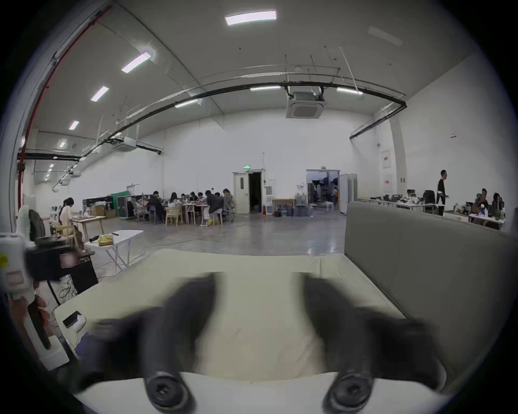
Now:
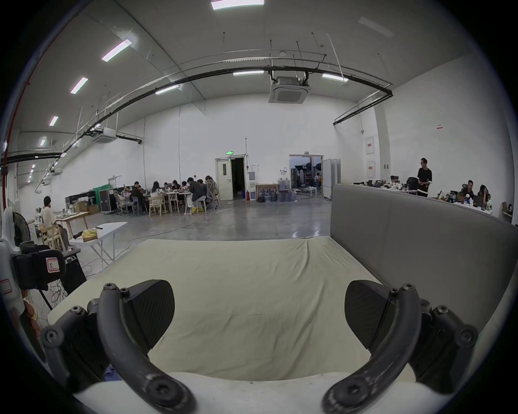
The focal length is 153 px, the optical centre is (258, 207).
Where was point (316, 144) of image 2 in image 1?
[333, 158]
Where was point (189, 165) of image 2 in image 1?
[207, 177]
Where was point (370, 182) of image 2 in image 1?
[386, 196]
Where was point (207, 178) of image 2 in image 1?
[225, 191]
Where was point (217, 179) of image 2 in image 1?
[235, 193]
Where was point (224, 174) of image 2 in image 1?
[242, 188]
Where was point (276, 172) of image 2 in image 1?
[293, 186]
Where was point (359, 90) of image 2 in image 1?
[374, 103]
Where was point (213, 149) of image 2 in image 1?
[230, 163]
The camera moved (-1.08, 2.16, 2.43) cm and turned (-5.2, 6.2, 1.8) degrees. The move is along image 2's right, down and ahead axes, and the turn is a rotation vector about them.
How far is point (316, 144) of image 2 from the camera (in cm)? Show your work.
Match in image 1: (333, 158)
Lens distortion: too large to triangulate
Depth by eye ~ 654.2 cm
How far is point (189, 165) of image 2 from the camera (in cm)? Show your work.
Match in image 1: (207, 177)
Lens distortion: too large to triangulate
Depth by eye ~ 680.4 cm
